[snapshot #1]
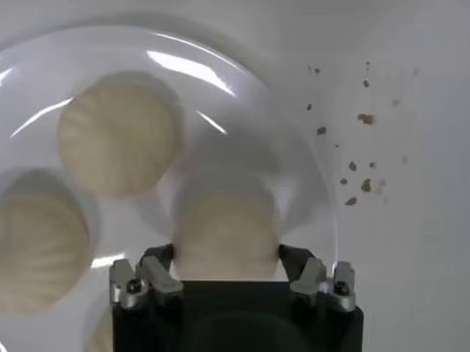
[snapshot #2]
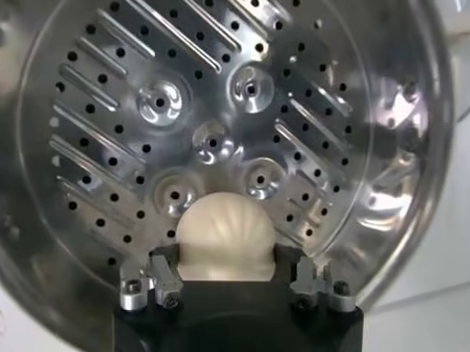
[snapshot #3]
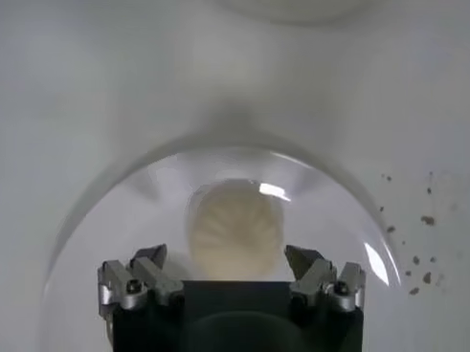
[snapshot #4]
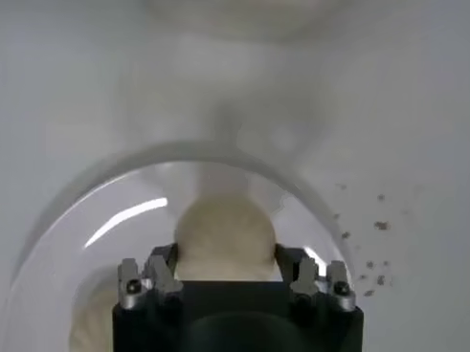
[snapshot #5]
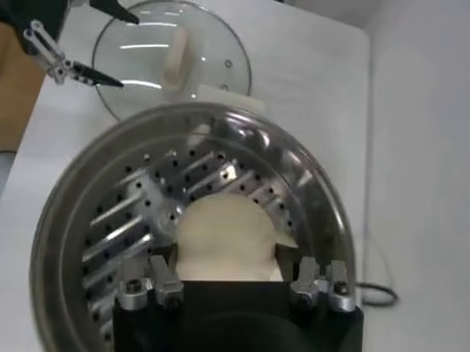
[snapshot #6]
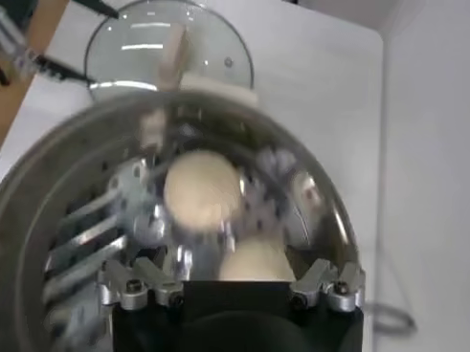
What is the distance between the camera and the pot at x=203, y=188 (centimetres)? 28 cm
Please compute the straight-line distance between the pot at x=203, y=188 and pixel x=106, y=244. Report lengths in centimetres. 11 cm
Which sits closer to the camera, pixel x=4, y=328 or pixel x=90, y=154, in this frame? Pixel x=4, y=328
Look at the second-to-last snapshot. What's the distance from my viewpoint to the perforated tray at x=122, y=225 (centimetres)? 33 cm
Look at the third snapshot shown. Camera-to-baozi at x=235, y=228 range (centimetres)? 27 cm
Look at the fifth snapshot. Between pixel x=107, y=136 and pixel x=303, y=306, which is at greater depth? Pixel x=107, y=136
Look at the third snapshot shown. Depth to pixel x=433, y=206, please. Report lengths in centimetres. 33 cm
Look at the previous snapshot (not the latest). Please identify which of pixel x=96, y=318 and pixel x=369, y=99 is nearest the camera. Pixel x=96, y=318
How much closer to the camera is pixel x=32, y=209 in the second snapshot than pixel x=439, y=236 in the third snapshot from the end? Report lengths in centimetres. 15 cm
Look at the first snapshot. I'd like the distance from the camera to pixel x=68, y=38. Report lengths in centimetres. 21 cm
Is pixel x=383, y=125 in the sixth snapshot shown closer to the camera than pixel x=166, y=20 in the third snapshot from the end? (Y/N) N
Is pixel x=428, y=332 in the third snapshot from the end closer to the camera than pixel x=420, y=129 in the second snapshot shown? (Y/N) N
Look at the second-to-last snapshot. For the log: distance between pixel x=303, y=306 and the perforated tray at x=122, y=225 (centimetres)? 24 cm
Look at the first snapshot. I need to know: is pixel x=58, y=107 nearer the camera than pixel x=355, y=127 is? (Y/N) Y
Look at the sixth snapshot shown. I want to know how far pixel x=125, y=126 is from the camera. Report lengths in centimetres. 29 cm
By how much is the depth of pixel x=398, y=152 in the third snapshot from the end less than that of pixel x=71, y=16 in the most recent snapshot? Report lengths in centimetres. 17 cm
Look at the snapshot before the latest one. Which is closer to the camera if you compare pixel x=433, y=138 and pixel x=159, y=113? Pixel x=159, y=113
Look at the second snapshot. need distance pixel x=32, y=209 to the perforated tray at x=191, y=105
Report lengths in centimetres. 13 cm
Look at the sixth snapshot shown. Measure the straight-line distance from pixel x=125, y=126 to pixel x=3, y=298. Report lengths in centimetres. 17 cm
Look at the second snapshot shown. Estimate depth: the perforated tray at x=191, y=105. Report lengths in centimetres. 23 cm
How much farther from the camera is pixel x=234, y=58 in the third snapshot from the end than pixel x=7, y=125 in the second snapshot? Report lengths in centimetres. 13 cm
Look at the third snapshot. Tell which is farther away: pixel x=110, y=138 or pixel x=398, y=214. Pixel x=398, y=214
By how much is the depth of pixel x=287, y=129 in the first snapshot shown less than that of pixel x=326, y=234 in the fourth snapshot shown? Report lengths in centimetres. 6 cm
